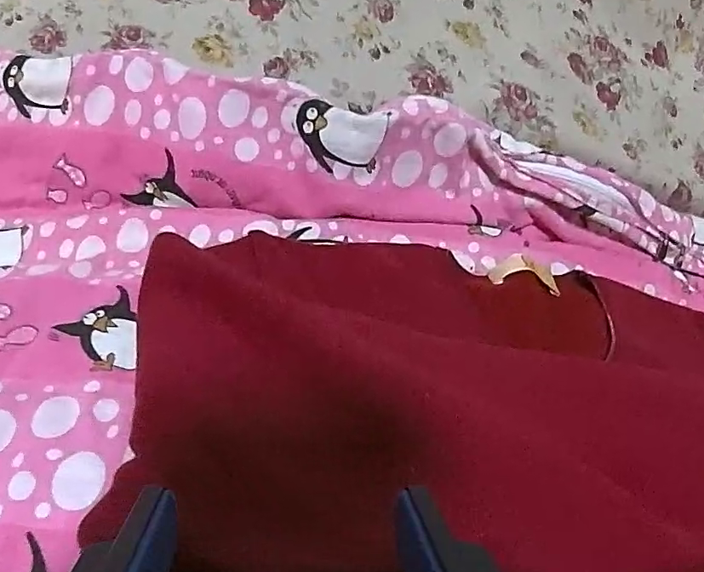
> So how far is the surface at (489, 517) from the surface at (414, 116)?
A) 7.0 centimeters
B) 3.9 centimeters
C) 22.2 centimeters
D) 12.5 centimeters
C
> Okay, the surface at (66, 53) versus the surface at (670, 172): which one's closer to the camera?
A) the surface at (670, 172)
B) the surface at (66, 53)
B
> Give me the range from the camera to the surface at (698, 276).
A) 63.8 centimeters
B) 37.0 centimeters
B
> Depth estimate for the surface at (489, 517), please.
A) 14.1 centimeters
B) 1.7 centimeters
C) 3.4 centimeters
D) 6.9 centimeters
A
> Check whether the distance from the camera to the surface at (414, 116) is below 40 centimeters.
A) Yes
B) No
A
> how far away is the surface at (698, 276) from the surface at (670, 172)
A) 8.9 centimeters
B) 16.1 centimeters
A
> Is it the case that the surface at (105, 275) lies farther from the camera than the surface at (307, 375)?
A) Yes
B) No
A
